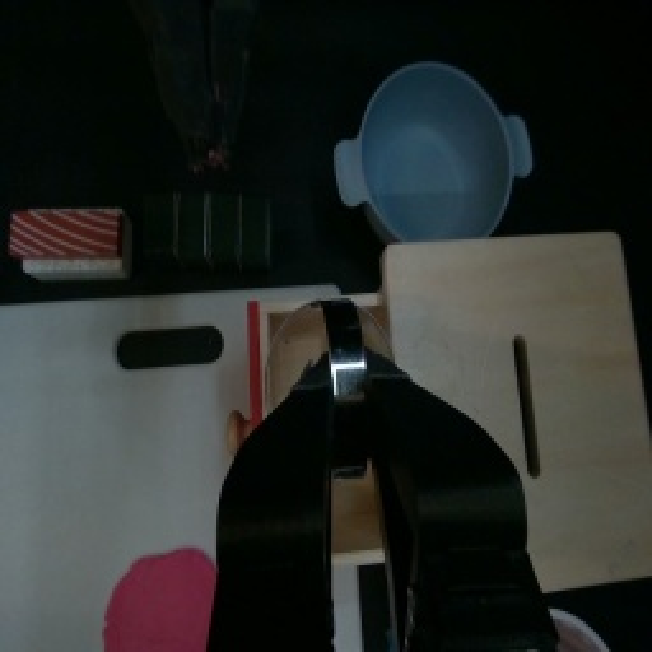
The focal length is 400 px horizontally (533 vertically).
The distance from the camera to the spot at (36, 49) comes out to 342 millimeters.
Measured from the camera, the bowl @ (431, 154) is 362 millimeters away.
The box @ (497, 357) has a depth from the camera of 234 millimeters.
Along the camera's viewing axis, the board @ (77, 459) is 295 millimeters out.
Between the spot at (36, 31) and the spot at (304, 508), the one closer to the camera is the spot at (304, 508).
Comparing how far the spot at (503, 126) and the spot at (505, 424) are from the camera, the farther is the spot at (503, 126).
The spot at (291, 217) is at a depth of 343 millimeters.
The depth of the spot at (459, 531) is 71 millimeters.
